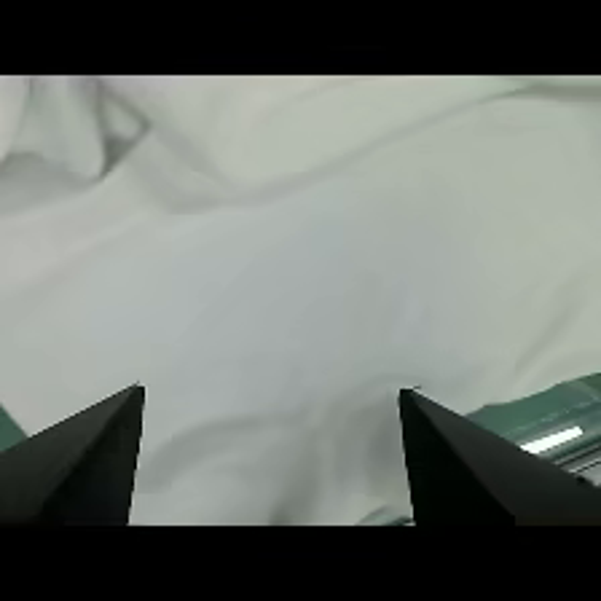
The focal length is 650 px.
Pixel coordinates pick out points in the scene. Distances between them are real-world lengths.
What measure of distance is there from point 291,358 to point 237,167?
10.9 centimetres

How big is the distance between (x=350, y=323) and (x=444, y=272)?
0.056 m

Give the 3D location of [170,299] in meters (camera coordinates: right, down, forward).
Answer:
(-0.043, -0.005, 0.255)

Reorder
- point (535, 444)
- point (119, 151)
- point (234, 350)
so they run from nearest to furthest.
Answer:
point (119, 151), point (234, 350), point (535, 444)

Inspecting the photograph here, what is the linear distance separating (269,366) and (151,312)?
0.074m

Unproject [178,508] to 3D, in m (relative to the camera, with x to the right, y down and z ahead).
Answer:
(-0.054, 0.106, 0.344)

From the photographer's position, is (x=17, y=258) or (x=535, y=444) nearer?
(x=17, y=258)

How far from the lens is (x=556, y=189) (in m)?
0.328

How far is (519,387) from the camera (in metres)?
0.443

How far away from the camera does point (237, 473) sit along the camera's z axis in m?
0.350

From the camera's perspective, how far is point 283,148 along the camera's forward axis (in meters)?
0.238

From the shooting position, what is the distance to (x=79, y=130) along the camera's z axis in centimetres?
20.0

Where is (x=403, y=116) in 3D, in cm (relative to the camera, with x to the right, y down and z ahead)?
(4.9, -7.7, 25.6)

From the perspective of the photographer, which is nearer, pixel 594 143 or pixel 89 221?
pixel 89 221

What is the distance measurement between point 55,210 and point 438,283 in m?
0.195

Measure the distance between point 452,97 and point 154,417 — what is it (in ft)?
0.614

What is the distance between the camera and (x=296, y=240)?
10.50 inches

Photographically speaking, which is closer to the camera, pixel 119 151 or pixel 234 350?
pixel 119 151

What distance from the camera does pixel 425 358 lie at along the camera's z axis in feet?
1.203

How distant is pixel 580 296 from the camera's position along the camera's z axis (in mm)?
405

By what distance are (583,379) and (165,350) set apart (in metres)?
0.351

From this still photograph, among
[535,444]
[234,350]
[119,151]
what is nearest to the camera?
[119,151]

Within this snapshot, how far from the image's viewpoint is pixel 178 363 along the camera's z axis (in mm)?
278
